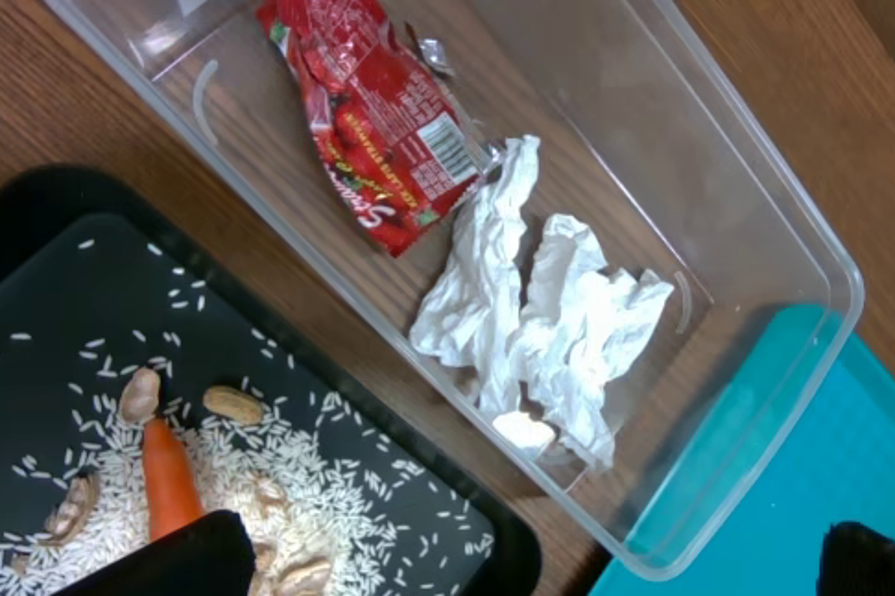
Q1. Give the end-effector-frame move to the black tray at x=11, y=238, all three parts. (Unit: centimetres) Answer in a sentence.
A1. Seen from the gripper's frame, the fingertips reach the black tray by moving 21.3 cm to the left, 0.0 cm up and 16.2 cm forward.

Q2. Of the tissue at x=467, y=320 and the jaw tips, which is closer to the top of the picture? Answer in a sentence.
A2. The tissue at x=467, y=320 is nearer the top of the picture than the jaw tips.

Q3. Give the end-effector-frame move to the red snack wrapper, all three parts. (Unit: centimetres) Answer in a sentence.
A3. Seen from the gripper's frame, the fingertips reach the red snack wrapper by moving 6.9 cm to the left, 3.0 cm up and 22.1 cm forward.

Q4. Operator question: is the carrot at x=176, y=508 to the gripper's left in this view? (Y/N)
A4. Y

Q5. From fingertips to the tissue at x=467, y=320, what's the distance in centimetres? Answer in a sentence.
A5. The distance separating the tissue at x=467, y=320 from the fingertips is 20.8 cm.

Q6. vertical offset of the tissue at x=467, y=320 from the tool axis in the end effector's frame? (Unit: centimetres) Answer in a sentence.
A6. The gripper's vertical error to the tissue at x=467, y=320, expressed in its own frame, is 5.3 cm down.

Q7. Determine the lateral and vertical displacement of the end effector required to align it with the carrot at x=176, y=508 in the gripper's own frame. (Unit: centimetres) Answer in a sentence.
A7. The alignment correction needed for the carrot at x=176, y=508 in the tool frame is 14.7 cm to the left and 9.9 cm down.

